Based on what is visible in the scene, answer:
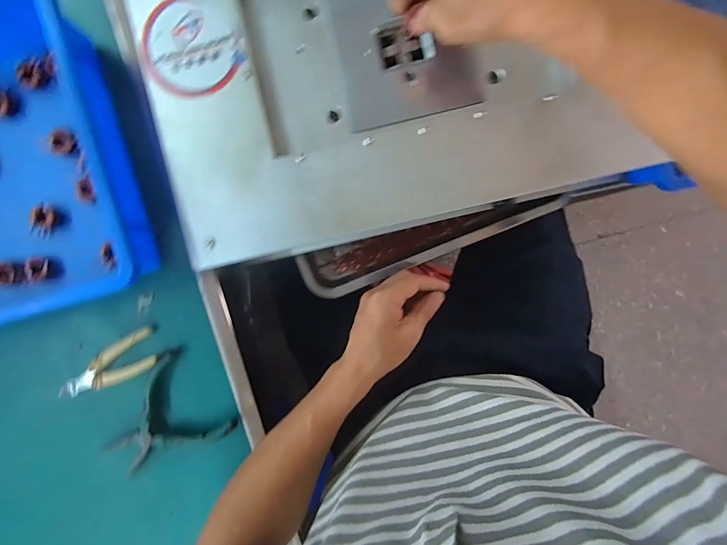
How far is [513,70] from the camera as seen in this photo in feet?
1.21

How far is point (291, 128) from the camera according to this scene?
0.37m

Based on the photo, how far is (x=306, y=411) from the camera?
375 millimetres

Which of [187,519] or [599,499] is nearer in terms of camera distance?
[599,499]

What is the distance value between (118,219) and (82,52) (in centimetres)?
17.1

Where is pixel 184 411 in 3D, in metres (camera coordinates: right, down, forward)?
(-0.200, 0.156, 0.413)

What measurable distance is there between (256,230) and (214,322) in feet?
0.39

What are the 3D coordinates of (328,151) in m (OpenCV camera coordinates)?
(-0.035, -0.120, 0.364)

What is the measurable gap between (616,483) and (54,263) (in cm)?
55.0

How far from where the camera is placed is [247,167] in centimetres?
36.4

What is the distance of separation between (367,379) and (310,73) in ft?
1.02

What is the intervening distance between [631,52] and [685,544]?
0.28 metres

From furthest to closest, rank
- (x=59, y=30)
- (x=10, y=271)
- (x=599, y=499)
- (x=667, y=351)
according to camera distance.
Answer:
(x=667, y=351)
(x=10, y=271)
(x=59, y=30)
(x=599, y=499)

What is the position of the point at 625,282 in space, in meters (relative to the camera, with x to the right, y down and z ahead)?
(0.775, 0.029, 1.087)

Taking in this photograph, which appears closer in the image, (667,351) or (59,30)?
(59,30)

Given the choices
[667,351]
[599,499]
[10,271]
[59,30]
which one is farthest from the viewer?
[667,351]

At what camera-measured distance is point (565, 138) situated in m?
0.36

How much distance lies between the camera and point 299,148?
36.8 cm

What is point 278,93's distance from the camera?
0.37m

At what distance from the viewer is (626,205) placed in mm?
1055

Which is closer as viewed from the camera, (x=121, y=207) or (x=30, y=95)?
(x=121, y=207)

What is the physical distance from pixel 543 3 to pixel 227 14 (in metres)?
0.28

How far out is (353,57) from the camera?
1.213 ft
